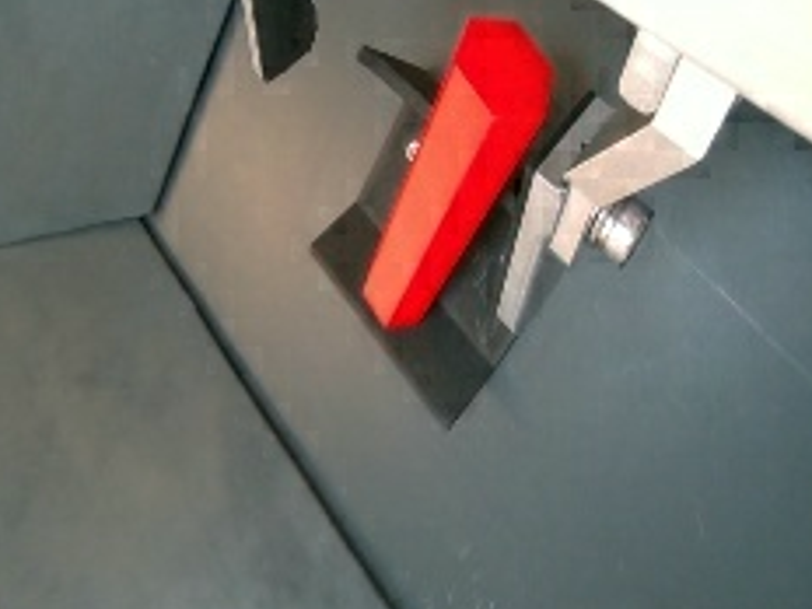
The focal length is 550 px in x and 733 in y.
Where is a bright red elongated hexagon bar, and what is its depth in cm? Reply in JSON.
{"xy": [491, 106], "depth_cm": 19.4}
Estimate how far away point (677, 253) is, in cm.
27.4
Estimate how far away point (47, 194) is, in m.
0.455
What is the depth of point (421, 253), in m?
0.263
